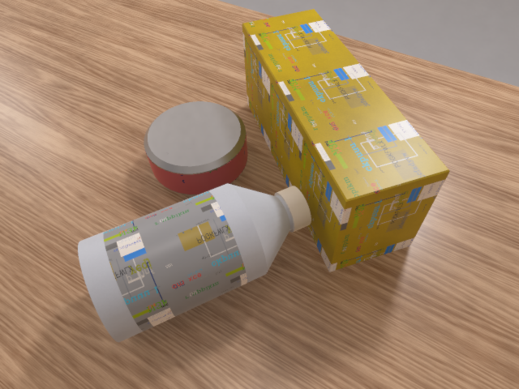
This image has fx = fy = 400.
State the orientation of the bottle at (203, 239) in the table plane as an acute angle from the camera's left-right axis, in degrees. 26 degrees.
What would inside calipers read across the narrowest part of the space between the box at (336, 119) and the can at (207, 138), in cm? 2.0 cm.
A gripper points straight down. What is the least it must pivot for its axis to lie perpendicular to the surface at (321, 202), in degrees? 90 degrees.
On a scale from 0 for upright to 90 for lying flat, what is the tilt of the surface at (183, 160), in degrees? 90 degrees.
